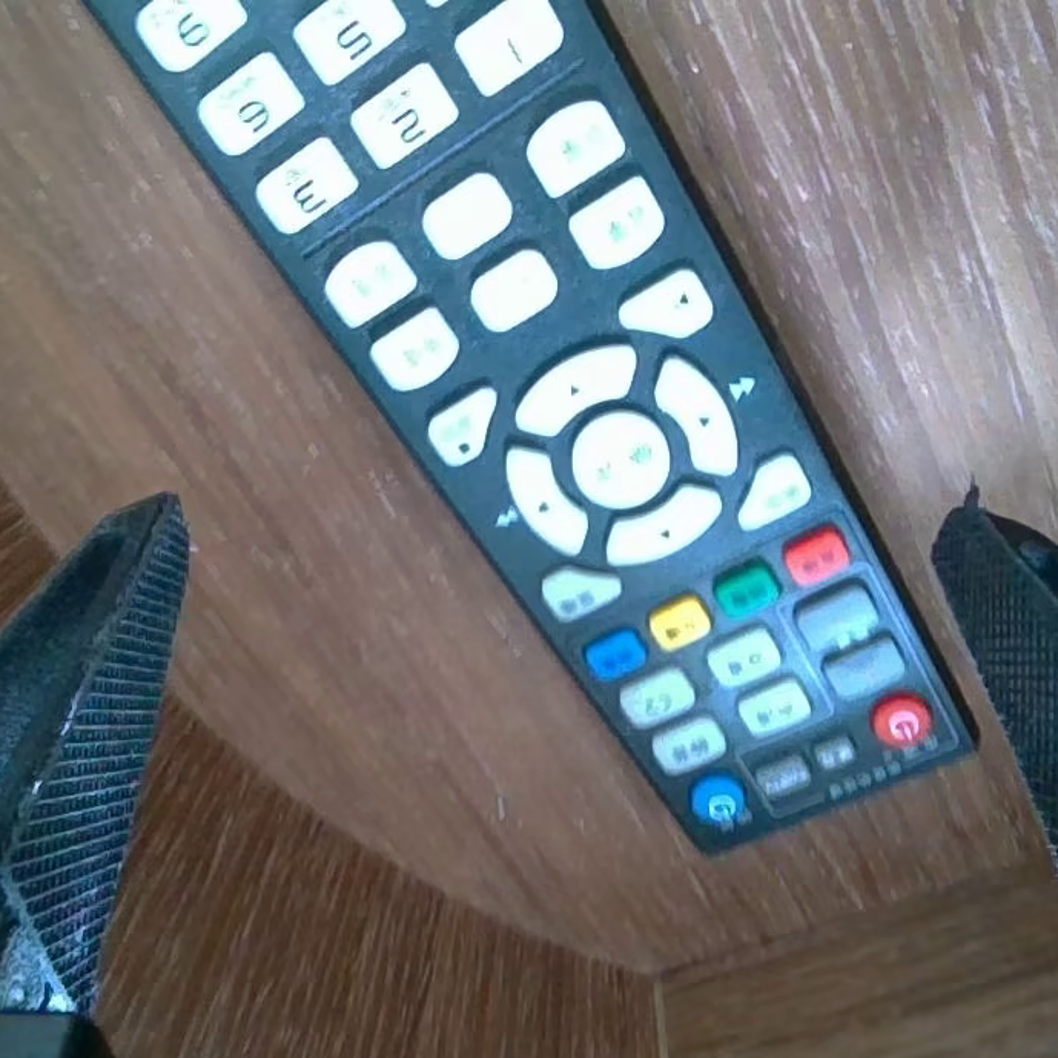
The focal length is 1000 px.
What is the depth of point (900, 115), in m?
0.127
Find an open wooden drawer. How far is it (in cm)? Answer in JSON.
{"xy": [181, 384], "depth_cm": 15.2}
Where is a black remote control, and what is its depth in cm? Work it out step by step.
Location: (565, 384)
Opposite edges: (415, 456), (715, 239)
Size in pixels = sqrt((715 - 415)^2 + (456 - 239)^2) = 370 px
True size ≈ 4.7 cm
Depth = focal length * true size / size in pixels = 1000 * 4.7 / 370 = 12.7 cm
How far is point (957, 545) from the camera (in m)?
0.111
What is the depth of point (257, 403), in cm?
15.3
